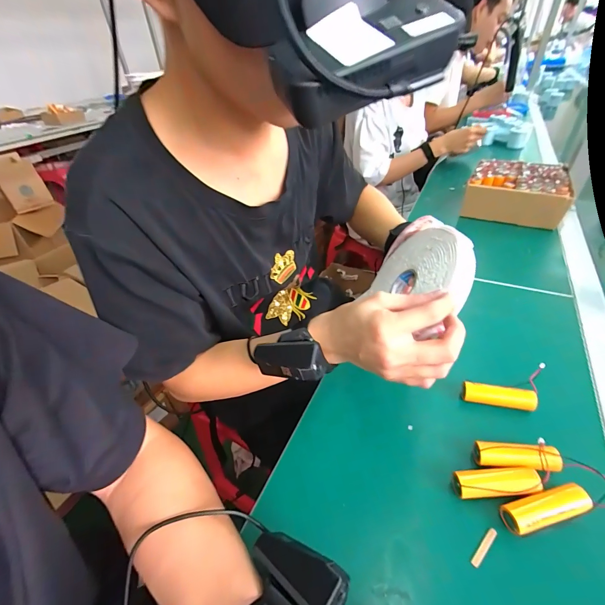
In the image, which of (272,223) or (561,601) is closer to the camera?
(561,601)

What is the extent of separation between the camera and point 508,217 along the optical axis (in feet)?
2.220

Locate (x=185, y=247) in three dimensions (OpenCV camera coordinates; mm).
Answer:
(-123, -57, 328)

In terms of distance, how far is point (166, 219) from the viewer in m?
0.307

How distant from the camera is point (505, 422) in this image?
350mm

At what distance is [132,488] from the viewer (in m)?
0.268

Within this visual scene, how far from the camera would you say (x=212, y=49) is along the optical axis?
0.205 metres

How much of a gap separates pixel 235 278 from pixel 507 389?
34.2cm

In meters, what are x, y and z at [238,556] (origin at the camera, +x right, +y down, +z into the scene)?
(-0.048, 0.193, 0.237)

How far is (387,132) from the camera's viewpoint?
1000 millimetres

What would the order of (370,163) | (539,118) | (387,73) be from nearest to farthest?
(387,73) → (370,163) → (539,118)

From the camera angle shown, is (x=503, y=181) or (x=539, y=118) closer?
(x=503, y=181)

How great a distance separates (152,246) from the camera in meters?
0.307

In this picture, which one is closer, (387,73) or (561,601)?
(387,73)

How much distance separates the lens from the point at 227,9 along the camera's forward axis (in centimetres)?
21.1

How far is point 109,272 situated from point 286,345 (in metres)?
0.187

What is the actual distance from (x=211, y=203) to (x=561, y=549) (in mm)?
464

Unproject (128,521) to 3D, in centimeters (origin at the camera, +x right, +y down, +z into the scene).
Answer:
(-14.3, 18.0, 25.6)

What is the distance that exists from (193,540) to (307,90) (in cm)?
31.5

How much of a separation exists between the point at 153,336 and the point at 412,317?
0.906 ft

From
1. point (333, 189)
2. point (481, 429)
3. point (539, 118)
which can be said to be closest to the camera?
point (481, 429)

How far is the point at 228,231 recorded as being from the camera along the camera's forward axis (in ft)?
1.148

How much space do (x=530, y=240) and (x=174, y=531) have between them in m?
0.756
